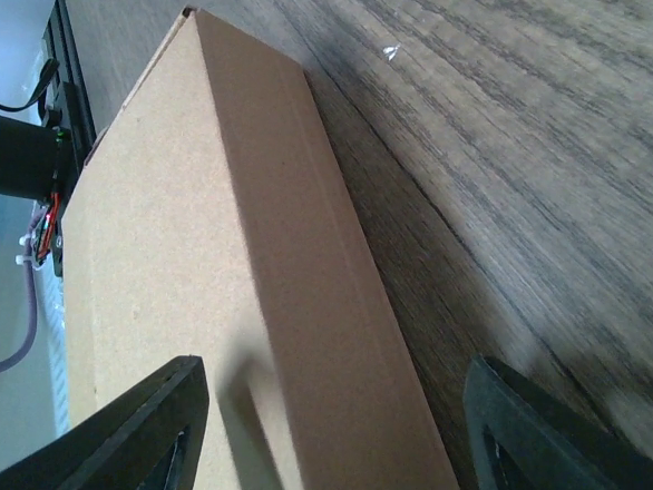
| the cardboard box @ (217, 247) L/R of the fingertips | Left. |
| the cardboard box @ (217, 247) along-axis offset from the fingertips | 1.0 in. |
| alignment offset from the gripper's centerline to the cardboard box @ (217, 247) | 1.2 in to the left, then 0.8 in up. |
